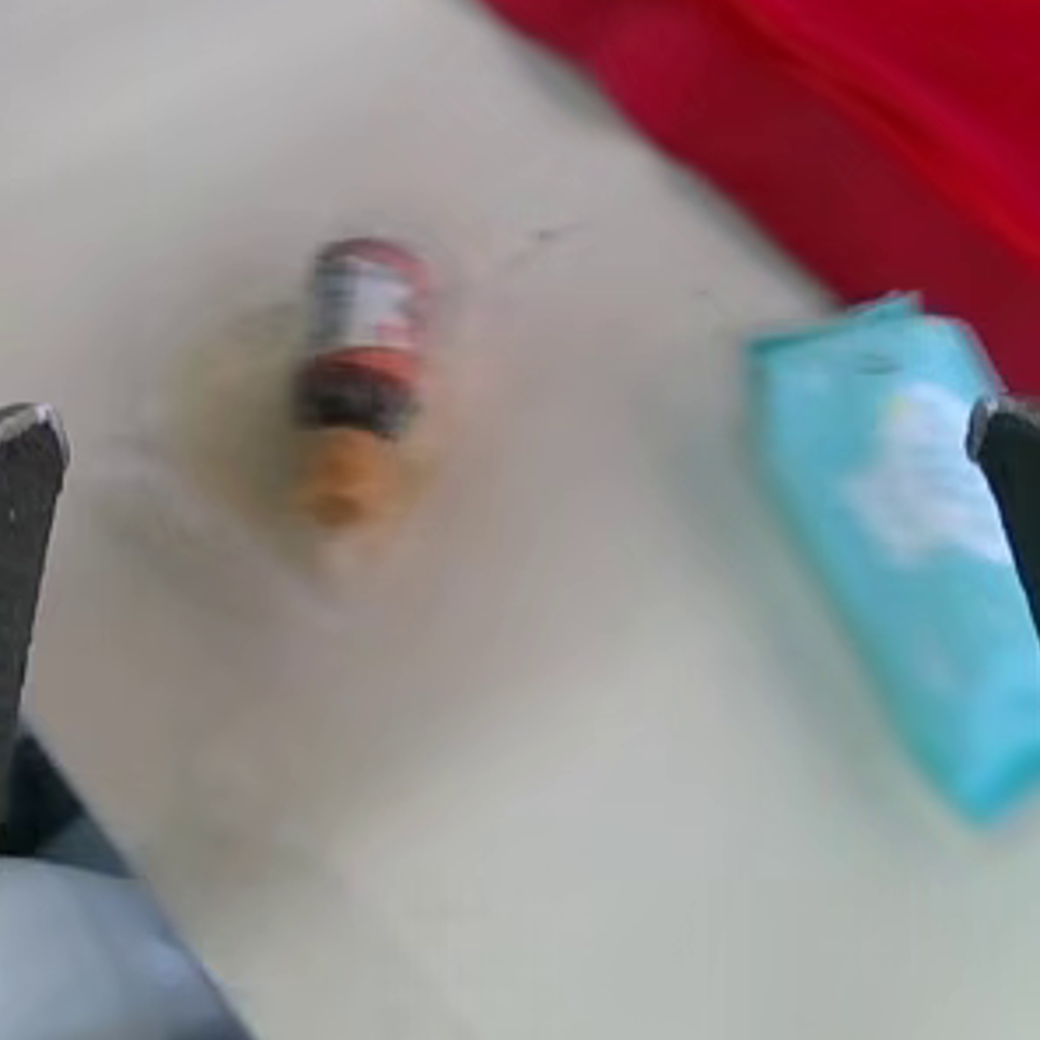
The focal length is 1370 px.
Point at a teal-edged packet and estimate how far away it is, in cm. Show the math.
Location: (866, 393)
Endpoints: (855, 314), (961, 810)
Apparent size = sqrt((961 - 855)**2 + (810 - 314)**2) = 507 px
True size ~ 9.8 cm
Depth = focal length * true size / apparent size = 1370 * 9.8 / 507 = 26.5 cm
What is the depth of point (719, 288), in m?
0.31
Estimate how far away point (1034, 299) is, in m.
0.30
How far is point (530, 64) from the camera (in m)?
0.35
